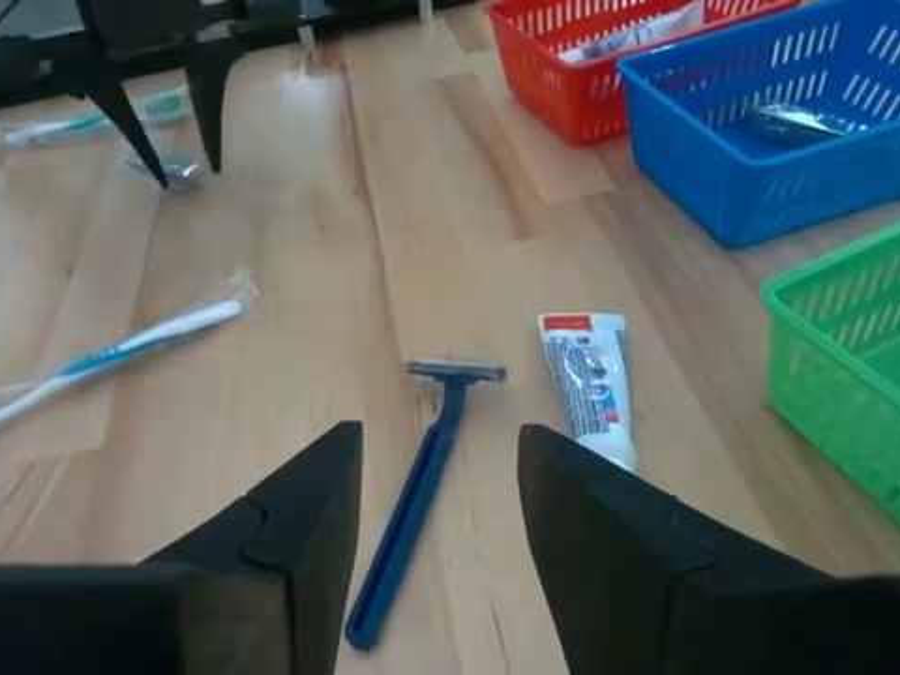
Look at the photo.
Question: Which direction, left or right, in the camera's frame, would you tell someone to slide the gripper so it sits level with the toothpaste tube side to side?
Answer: Right

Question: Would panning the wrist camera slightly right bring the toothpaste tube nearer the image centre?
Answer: Yes

